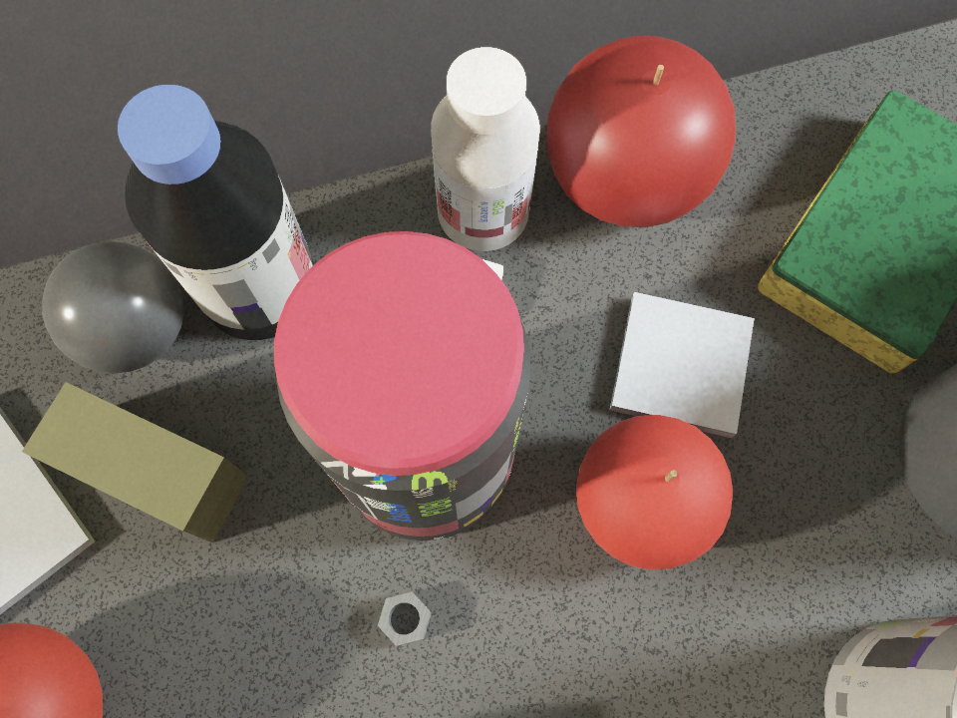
Operator: The bottle seen at (484, 151) — depth? [mm]
Robot: 351 mm.
Operator: What is the distance between the camera and the block seen at (138, 462)? [mm]
Robot: 353 mm.
Operator: Tell me the distance from the camera to the sponge seen at (879, 239). [mm]
Robot: 400 mm.
Operator: Please tell me the depth of the tile seen at (683, 364) as seen from the camera. [mm]
Robot: 403 mm.
Operator: Say whether the spot at pixel (583, 115) is located less than 800 mm from the camera that shot this.
Robot: Yes.
Operator: Tell me how far into the scene the spot at pixel (612, 398) sits, measured from the camera. [mm]
Robot: 402 mm.
Operator: What's the camera depth reading for the spot at pixel (699, 124)? [mm]
Robot: 368 mm.
